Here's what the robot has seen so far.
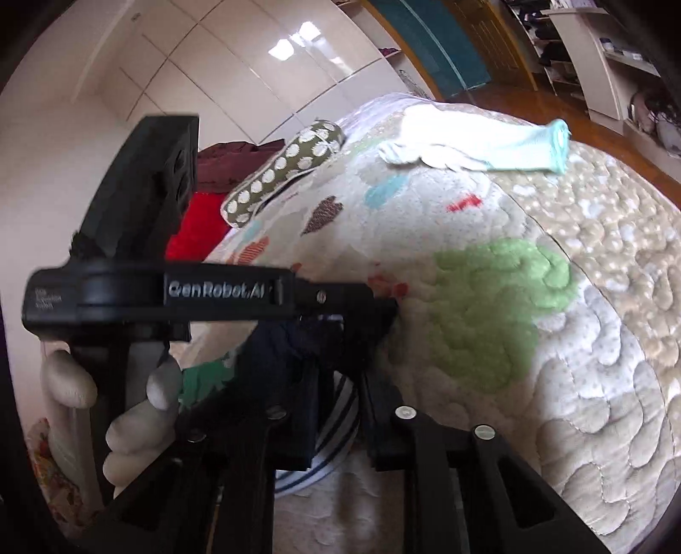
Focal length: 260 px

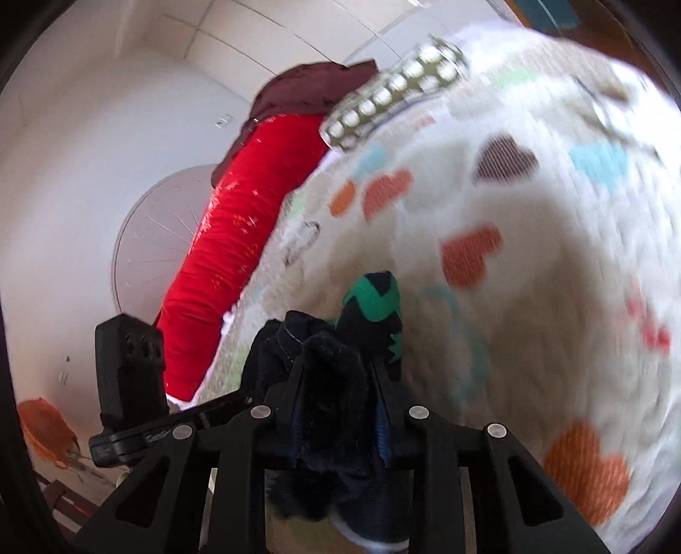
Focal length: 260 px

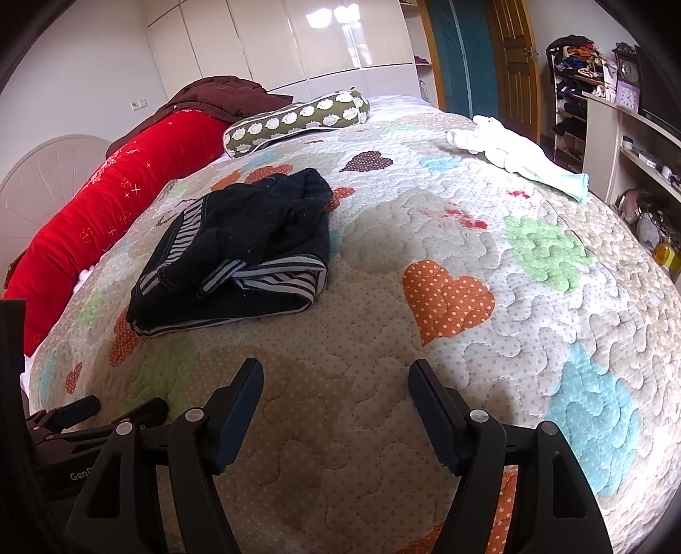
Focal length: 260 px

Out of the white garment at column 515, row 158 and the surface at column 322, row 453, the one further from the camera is the white garment at column 515, row 158.
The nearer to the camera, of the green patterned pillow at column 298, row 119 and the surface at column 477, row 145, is the surface at column 477, row 145.
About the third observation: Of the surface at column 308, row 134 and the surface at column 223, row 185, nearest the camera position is the surface at column 223, row 185.
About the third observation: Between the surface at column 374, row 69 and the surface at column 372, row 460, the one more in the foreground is the surface at column 372, row 460.
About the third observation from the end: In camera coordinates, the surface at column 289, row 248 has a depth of 33cm.
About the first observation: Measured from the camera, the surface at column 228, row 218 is 71cm away.
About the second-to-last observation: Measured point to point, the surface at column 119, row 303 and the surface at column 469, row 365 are 169cm apart.
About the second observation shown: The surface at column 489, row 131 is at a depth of 22cm.
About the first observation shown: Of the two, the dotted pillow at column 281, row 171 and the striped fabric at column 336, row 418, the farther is the dotted pillow.
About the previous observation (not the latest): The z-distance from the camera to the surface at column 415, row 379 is 17cm.
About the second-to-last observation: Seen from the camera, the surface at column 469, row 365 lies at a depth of 14cm.
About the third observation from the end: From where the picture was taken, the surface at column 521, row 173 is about 14cm away.
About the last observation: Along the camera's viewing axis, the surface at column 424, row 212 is 21cm out.
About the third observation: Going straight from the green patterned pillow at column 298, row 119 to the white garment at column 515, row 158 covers 54cm.
